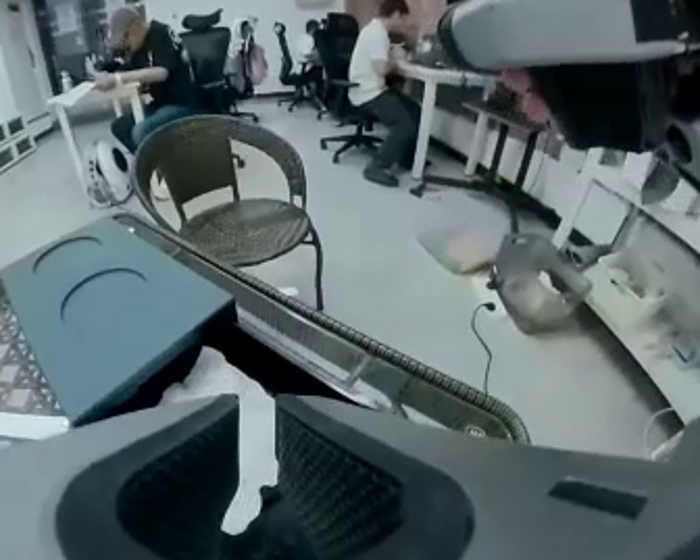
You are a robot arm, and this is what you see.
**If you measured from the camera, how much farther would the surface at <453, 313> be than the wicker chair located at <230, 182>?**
0.31 metres more distance.

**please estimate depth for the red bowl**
I can't spot any red bowl.

